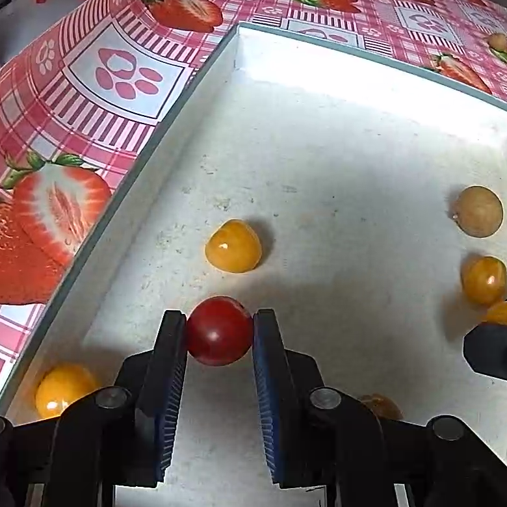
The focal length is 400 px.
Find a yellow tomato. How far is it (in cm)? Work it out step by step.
Position in the image: (233, 251)
Edge pixels: (216, 267), (254, 230)
Size in pixels = √((254 − 216)² + (267 − 230)²) = 53 px
True size ≈ 2.0 cm
Distance from the camera = focal length × true size / size in pixels = 400 × 2.0 / 53 = 15.1 cm
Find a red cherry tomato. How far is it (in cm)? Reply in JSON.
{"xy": [218, 324], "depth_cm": 11.3}
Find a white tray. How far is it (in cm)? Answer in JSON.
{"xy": [344, 151], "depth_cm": 21.2}
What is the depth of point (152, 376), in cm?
8.6
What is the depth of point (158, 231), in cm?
17.1
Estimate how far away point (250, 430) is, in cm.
12.0
